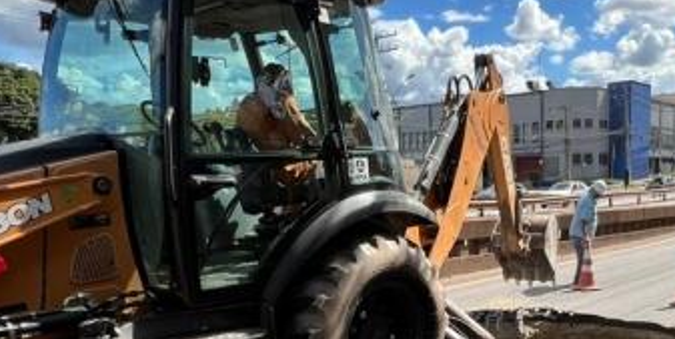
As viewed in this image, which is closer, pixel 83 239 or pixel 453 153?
pixel 83 239

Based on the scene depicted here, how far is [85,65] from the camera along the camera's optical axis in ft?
12.9

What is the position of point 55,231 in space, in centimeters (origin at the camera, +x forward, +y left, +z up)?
(334, 117, -27)

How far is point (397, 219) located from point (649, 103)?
206 feet

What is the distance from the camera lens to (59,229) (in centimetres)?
334

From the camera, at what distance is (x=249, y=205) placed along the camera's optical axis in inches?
147

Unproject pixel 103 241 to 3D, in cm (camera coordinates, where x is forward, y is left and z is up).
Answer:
(343, 101, -33)

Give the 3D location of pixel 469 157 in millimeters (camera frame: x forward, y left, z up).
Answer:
(5088, -972, 87)

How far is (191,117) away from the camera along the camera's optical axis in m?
3.52

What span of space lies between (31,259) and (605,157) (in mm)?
60009

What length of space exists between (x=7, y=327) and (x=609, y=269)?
434 inches

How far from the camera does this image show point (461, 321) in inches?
183

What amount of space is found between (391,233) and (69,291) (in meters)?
1.59

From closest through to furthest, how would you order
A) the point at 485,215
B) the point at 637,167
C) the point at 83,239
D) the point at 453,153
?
1. the point at 83,239
2. the point at 453,153
3. the point at 485,215
4. the point at 637,167

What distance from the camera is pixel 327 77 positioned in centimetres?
389

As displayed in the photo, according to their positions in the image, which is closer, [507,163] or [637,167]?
[507,163]

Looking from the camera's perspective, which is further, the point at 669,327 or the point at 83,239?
the point at 669,327

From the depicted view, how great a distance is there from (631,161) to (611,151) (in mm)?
1936

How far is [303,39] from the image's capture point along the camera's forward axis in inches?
152

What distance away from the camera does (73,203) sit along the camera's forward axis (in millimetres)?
3329

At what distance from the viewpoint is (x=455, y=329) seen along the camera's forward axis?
4607mm

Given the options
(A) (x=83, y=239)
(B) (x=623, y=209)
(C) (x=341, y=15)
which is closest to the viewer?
(A) (x=83, y=239)

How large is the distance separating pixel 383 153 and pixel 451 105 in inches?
50.6
